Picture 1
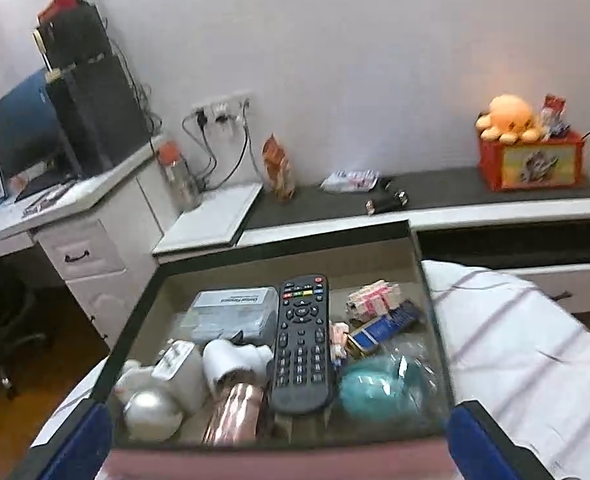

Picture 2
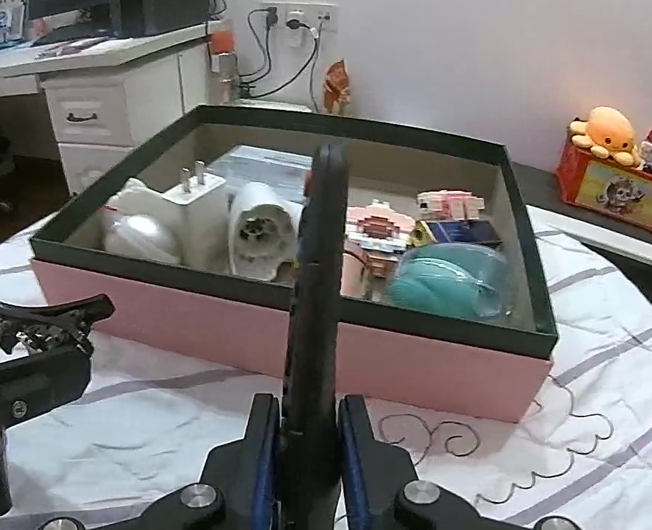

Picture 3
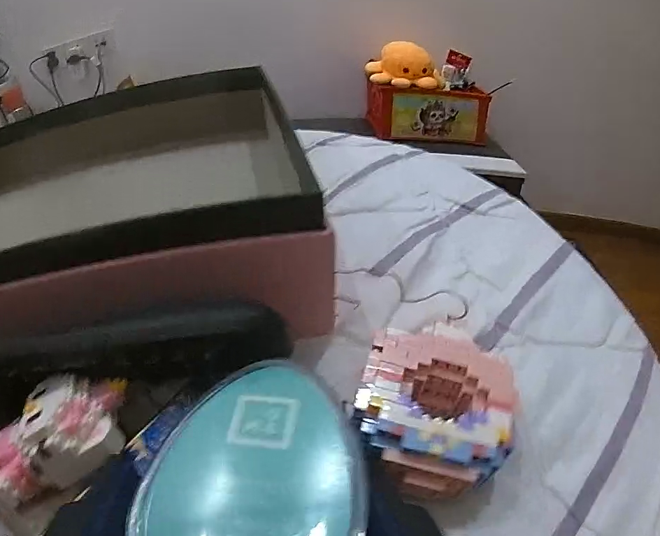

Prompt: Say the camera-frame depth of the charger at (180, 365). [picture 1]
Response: The charger at (180, 365) sits about 11.7 inches away.

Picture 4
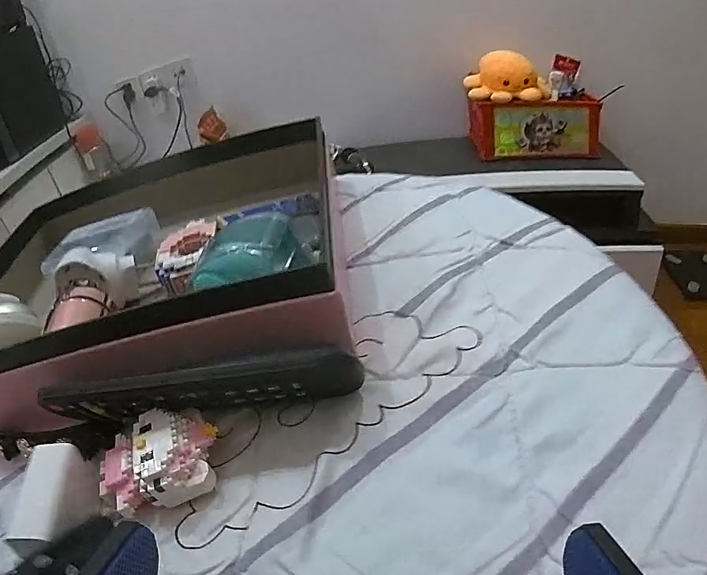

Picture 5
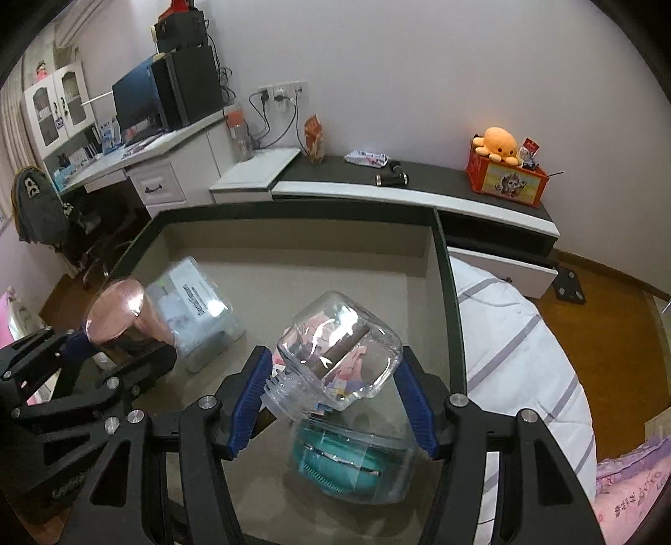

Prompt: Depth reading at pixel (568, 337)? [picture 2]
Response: Pixel (568, 337) sits about 10.0 inches away.

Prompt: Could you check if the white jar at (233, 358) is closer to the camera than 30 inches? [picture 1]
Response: yes

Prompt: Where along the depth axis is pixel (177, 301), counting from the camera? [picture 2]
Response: Around 8.1 inches.

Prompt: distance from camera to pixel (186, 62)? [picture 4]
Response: Close to 48.6 inches.

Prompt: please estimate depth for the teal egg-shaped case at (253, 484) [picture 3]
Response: 3.5 inches or so.

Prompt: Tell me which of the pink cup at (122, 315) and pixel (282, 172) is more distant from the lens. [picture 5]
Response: Pixel (282, 172) is further.

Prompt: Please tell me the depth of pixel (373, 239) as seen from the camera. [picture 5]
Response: About 8.5 inches.

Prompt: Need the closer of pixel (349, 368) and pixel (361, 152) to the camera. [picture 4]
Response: Pixel (349, 368) is closer to the camera.

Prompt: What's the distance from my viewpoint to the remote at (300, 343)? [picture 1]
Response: 11.7 inches.

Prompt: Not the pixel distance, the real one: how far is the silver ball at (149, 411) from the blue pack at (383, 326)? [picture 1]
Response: Roughly 7.7 inches in a straight line.

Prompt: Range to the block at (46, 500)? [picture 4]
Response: Around 5.8 inches.

